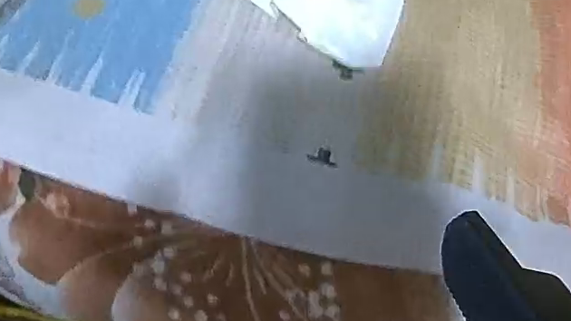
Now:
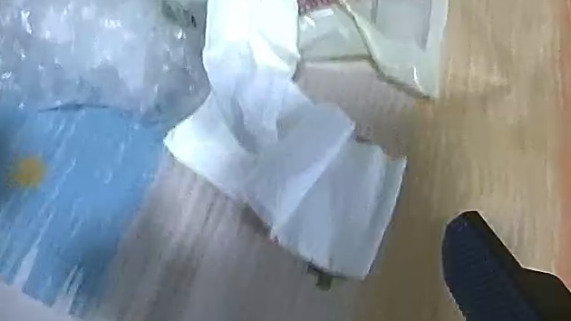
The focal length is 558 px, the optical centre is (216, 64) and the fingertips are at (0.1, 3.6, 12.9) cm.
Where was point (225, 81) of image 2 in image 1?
out of view
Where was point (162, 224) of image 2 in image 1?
[209, 33]
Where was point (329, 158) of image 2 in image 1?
out of view
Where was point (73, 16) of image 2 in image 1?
out of view
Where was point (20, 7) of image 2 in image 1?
out of view
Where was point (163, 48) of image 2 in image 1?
out of view
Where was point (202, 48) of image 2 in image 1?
out of view
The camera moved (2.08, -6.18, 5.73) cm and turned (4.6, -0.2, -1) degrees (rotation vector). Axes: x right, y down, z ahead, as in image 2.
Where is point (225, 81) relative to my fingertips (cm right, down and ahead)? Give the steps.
In image 1: out of view, so can't triangulate
Depth ≈ 22.8 cm
Right of the camera = (x - centre x) · depth / focal length = (225 - 216) · 22.8 / 558 = 0.4 cm
Down from the camera = (y - centre y) · depth / focal length = (81 - 64) · 22.8 / 558 = 0.7 cm
Offset = (right, down, depth) - fingertips = (0.4, 0.7, 22.8) - (0.1, 3.6, 12.9) = (0.3, -2.9, 9.9) cm
If I closed now, would that point be between the fingertips? no
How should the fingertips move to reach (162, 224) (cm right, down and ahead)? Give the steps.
In image 1: (209, 33)
Lens distortion: small
Without the rotation = (209, 33) rotated by (-4.6, 0.2, 1) degrees = (211, 78)
Parallax in y = 78 - 224 = -146 px
Pixels from centre = 78 - 64 = 14 px
Depth = (focal length · move down - pixels from centre · move ahead) / parallax = (558 · (-6.18) - 14 · 5.73) / (-146) = (-3448.44 - 80.22) / (-146) = -3528.66 / (-146) = 24.2 cm
Right of the camera ≈ -2.4 cm
Down from the camera ≈ 7.2 cm
Offset = (right, down, depth) - fingertips = (-2.4, 7.2, 24.2) - (0.1, 3.6, 12.9) = (-2.5, 3.6, 11.3) cm
If I closed now, would that point be between the fingertips? no
